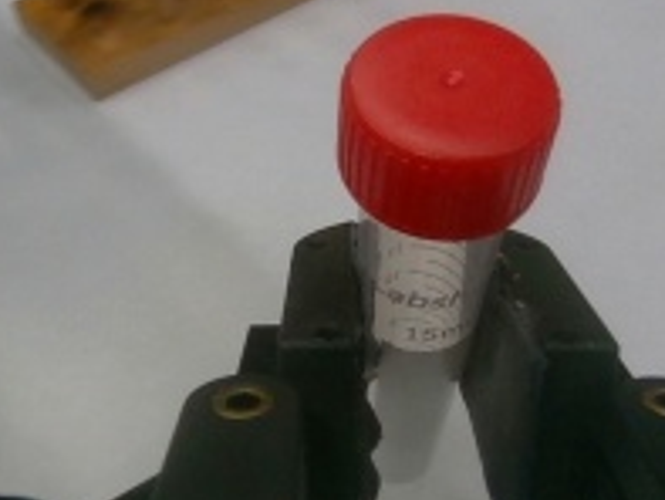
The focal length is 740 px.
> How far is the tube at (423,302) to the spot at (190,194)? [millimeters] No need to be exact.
Around 210 millimeters.
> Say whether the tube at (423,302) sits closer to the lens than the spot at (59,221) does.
Yes.
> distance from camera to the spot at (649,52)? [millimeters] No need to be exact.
Roughly 336 millimeters from the viewpoint.
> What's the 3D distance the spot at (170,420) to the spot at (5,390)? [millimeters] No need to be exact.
52 millimeters or so.
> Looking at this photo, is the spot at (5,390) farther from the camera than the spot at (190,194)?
No.
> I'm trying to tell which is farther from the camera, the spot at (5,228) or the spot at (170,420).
the spot at (5,228)
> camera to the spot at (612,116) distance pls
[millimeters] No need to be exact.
Roughly 308 millimeters.
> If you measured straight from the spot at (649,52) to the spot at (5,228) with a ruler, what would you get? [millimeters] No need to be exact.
Around 286 millimeters.
